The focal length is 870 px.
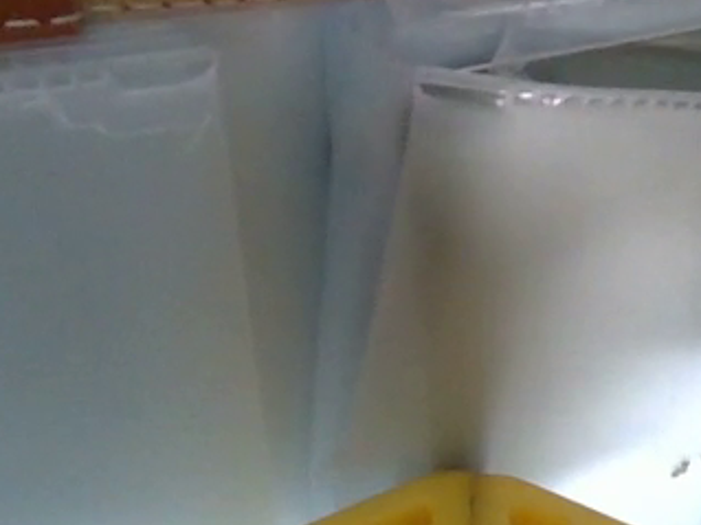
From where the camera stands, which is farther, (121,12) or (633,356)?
(633,356)

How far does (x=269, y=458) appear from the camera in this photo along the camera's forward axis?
0.303 ft

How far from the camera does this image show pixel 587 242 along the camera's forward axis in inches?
3.20

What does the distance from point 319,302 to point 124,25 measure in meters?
0.03

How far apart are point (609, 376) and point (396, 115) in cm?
4.0

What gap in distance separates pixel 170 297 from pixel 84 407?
0.01 m

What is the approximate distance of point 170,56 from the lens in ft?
0.23

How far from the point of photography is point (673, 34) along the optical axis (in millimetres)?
73

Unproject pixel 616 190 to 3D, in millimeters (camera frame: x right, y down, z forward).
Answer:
(25, -7, 79)

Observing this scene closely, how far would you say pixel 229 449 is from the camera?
0.09 m

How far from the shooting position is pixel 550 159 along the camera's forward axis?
7.6 cm

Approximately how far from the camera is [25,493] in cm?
8.9

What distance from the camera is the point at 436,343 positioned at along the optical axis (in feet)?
0.27

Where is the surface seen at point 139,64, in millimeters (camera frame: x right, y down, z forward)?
(-16, -15, 69)

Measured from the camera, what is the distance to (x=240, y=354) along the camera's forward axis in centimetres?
8.5

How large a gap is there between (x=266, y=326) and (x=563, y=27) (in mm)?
39

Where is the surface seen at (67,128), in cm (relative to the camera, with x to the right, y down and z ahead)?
(-2.2, -1.1, 7.0)

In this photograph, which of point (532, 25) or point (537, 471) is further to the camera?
point (537, 471)

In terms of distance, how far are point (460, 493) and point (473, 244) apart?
2.5cm
